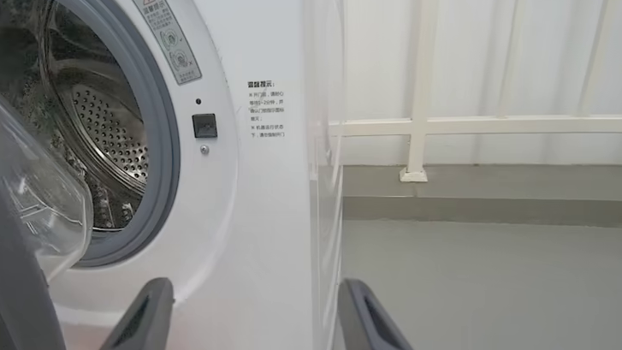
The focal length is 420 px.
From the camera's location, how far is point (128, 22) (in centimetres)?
37.2

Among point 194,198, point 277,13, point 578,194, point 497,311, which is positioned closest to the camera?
point 277,13

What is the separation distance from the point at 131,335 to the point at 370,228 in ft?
3.747

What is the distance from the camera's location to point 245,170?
384 mm

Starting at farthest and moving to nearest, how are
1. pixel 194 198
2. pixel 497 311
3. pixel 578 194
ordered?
pixel 578 194
pixel 497 311
pixel 194 198

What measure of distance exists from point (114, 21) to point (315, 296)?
32.2 cm

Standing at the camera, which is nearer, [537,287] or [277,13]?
[277,13]

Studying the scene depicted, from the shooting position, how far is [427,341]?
0.773 meters

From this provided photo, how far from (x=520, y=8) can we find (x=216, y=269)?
3.611 feet

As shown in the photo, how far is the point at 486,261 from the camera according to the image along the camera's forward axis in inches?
40.80

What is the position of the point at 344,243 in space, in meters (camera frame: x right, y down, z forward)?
(0.085, 0.179, 1.114)

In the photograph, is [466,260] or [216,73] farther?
[466,260]

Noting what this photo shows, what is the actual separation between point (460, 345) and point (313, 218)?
0.513 m

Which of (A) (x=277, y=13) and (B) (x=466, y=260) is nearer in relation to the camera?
(A) (x=277, y=13)

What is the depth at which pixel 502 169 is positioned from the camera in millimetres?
1384

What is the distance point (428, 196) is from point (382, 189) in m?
0.126

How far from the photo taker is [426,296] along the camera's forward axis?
90.9 cm

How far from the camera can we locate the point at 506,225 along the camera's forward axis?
1195mm

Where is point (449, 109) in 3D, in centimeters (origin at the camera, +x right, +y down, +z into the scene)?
(38.0, -17.3, 131.3)

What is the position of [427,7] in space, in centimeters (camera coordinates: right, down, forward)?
(27.4, -39.9, 117.5)

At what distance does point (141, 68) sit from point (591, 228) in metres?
1.188

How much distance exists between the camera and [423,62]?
1221 millimetres

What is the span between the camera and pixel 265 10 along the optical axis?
340mm
